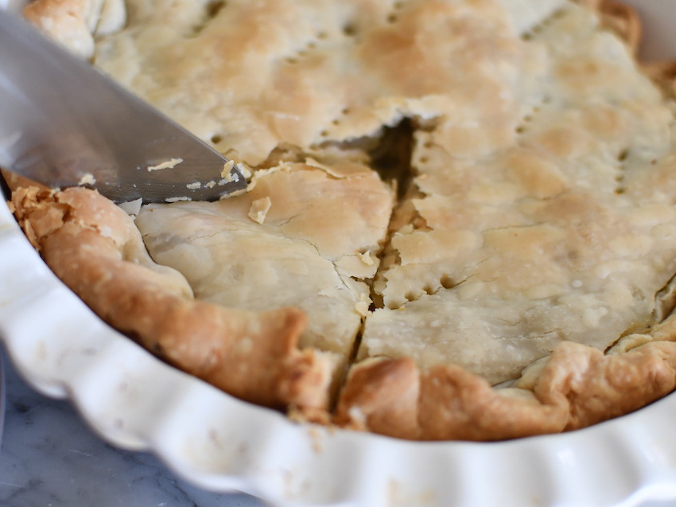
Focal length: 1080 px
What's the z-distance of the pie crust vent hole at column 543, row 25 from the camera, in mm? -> 410 millimeters.
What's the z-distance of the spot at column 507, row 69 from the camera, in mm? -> 381 millimeters.
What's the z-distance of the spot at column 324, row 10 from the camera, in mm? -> 389 millimeters.
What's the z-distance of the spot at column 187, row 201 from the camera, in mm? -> 331 millimeters.
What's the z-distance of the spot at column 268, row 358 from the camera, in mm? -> 278 millimeters.
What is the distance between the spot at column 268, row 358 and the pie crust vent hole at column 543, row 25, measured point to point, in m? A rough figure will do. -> 0.20 meters.
